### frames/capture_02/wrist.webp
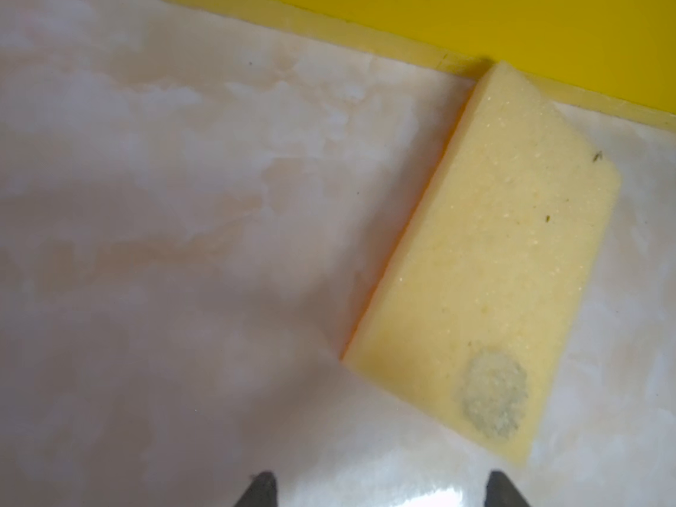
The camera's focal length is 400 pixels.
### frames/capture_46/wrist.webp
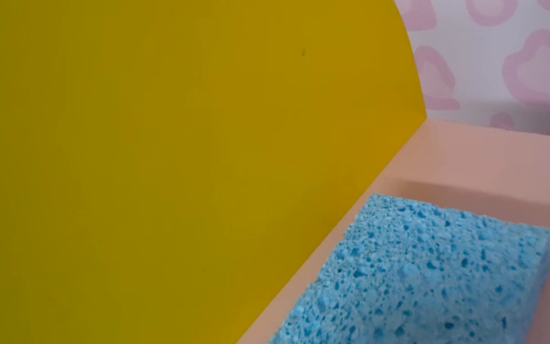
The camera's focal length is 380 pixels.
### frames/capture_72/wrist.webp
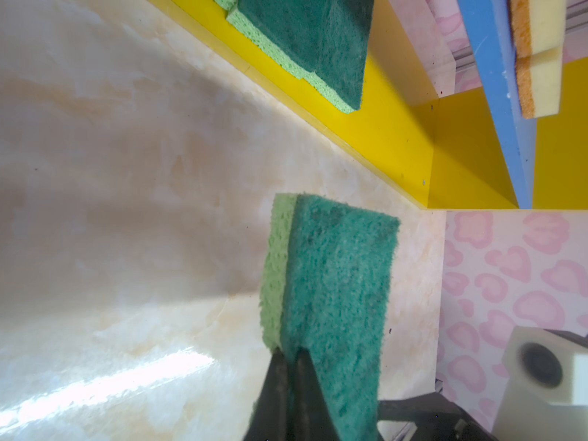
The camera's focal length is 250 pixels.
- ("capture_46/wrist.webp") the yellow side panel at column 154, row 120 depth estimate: 13 cm
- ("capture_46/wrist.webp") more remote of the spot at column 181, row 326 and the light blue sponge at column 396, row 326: the spot at column 181, row 326
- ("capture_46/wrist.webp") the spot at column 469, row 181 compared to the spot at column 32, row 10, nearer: the spot at column 32, row 10
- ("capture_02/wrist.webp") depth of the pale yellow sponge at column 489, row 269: 13 cm
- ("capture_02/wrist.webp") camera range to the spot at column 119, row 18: 12 cm
